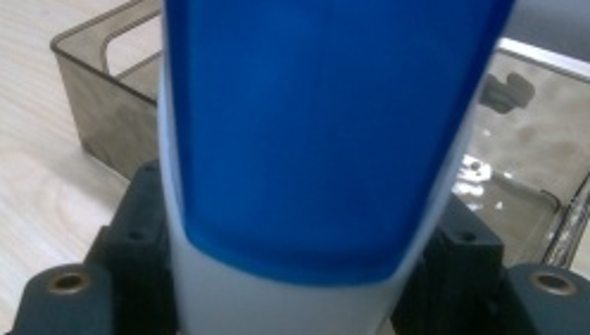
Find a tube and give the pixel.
column 322, row 148
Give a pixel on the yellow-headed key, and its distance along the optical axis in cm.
yellow-headed key not visible
